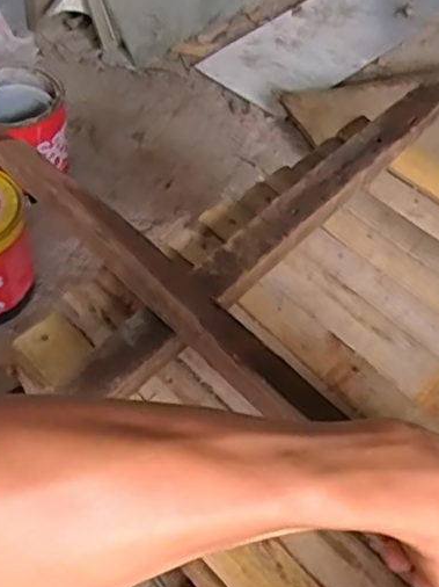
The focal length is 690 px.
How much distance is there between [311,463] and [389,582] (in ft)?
0.49

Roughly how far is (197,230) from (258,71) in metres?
0.88

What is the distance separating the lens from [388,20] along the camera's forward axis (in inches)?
58.25

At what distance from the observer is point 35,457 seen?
0.22 metres

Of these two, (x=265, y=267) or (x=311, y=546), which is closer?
(x=311, y=546)

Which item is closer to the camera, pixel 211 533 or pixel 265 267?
pixel 211 533

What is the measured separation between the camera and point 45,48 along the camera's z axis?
1312 mm

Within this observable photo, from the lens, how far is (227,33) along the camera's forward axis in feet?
4.63

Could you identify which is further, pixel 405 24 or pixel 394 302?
pixel 405 24

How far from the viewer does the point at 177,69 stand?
4.309 feet

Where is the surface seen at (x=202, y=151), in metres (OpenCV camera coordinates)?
(-0.030, -0.248, 1.190)

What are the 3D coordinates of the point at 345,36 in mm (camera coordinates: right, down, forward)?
(265, -539, 1428)

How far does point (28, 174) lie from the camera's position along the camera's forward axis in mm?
460

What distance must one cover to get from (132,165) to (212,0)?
0.47 metres

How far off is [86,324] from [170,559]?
23.3cm

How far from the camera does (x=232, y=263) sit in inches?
18.47

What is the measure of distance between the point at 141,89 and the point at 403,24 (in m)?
0.61

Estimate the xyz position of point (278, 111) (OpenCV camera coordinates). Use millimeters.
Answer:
(106, -327, 1230)

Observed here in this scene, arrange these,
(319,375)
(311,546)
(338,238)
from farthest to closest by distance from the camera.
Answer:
(338,238) > (319,375) > (311,546)

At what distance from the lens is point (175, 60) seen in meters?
1.33

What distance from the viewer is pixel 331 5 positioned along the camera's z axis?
150.4 cm

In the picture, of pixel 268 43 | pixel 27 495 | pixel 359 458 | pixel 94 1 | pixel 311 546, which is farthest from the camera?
pixel 268 43

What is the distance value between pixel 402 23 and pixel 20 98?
2.921 ft
